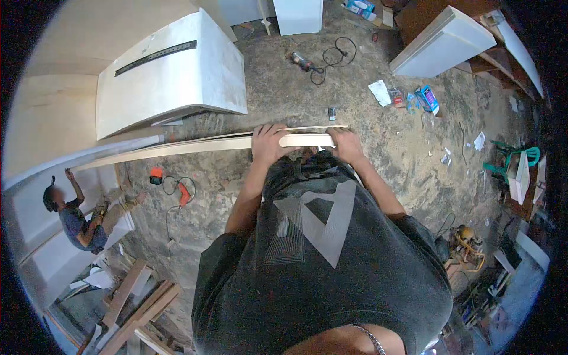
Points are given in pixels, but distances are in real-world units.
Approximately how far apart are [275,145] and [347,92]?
3.367 feet

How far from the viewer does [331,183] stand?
40.2 centimetres

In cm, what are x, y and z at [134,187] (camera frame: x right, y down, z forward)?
(-169.5, 9.8, 157.9)

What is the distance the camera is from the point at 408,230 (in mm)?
292

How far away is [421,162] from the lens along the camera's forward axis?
4.082ft

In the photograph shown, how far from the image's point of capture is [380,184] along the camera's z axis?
0.42 metres

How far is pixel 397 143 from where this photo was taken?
1.25 meters

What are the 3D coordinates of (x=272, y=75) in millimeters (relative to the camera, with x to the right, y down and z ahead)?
(-73, -774, 1201)

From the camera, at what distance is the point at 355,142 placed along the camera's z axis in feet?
1.54

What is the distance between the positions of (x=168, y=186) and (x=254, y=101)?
1.16m

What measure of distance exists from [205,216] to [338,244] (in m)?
1.60

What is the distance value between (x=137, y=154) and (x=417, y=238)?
1232 mm

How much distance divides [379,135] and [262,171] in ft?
3.79

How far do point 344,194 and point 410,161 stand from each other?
1.35 m

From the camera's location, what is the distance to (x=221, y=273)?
0.879ft

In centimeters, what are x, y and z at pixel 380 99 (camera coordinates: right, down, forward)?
(76.6, -62.1, 116.4)

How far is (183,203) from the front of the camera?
157.1 cm

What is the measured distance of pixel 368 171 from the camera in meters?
0.45

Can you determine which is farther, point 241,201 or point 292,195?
point 241,201
